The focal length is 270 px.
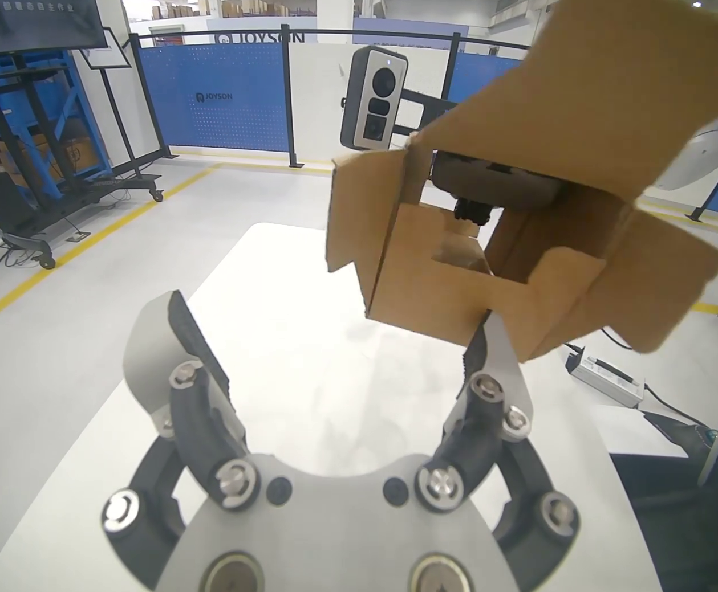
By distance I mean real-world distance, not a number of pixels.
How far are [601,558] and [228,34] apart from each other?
3.66 meters

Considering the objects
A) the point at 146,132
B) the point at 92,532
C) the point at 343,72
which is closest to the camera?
the point at 92,532

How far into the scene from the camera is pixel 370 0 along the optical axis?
3286 millimetres

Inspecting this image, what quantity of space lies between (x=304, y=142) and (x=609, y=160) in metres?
3.21

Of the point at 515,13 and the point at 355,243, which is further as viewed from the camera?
the point at 515,13

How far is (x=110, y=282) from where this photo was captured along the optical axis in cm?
130.9

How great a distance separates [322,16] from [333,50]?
136.6 centimetres

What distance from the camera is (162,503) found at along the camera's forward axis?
0.203 ft

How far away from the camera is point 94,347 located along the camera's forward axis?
1.01 metres

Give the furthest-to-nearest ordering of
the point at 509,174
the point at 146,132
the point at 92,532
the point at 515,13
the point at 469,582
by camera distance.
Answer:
the point at 515,13
the point at 146,132
the point at 92,532
the point at 509,174
the point at 469,582

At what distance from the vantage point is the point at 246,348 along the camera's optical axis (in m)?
0.37

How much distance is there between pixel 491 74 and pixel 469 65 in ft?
0.67

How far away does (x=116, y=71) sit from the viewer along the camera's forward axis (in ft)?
7.16

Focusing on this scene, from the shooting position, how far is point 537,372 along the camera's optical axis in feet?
1.32

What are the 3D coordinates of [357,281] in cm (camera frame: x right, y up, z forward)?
(-0.4, 2.7, 51.2)

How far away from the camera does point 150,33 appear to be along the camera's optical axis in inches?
98.03

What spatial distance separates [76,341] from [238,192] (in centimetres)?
171.8

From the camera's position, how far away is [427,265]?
0.12m

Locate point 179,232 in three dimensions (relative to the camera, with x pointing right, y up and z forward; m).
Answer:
(-1.198, 0.425, 1.735)

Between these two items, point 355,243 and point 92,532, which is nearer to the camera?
point 355,243

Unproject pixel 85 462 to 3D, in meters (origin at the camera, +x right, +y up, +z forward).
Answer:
(-0.274, -0.168, 0.234)

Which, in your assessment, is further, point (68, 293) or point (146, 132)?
point (146, 132)

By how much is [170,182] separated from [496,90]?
3.12m
